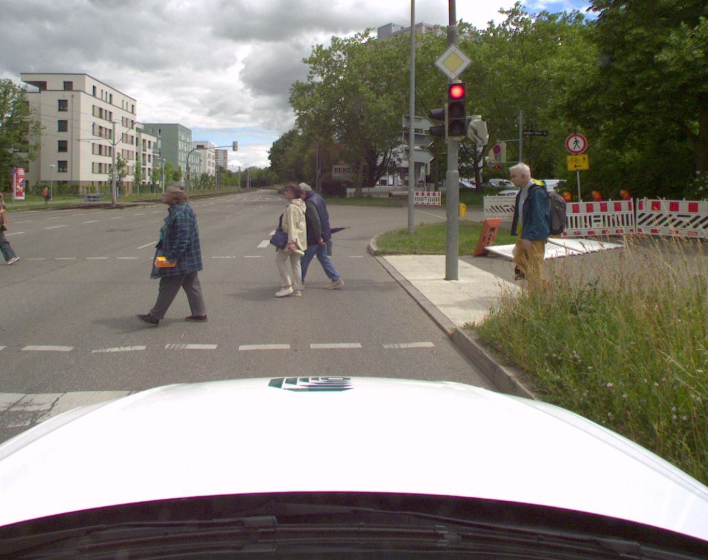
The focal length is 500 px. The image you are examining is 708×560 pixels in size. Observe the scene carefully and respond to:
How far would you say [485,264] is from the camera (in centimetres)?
990

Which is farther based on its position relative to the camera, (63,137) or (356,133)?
(63,137)

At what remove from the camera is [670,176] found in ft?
55.0

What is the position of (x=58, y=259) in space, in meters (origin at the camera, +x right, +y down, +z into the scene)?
(-6.43, -0.39, 10.42)

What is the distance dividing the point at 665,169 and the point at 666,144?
2.82 metres

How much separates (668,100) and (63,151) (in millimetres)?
72882

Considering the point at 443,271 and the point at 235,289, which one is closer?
the point at 235,289

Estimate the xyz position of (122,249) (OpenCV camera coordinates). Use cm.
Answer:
(-580, -72, 1210)

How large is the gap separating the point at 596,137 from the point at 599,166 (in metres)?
2.45

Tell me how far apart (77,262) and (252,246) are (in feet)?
13.6

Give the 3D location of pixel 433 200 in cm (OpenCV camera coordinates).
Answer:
(630, -648, 4146)

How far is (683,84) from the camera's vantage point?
13750 millimetres

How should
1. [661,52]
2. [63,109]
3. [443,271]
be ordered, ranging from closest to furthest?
[443,271]
[661,52]
[63,109]

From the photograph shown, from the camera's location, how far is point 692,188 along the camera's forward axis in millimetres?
15583

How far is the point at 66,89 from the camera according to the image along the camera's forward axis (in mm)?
65345

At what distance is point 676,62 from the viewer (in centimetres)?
1244

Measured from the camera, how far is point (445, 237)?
45.5 ft

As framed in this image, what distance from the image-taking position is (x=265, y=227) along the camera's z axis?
1798 centimetres

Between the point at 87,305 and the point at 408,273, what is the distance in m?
5.01

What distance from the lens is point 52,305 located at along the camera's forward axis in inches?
254

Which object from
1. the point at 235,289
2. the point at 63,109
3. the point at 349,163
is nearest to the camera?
the point at 235,289

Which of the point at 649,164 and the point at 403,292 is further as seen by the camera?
the point at 649,164

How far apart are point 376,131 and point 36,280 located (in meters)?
34.1
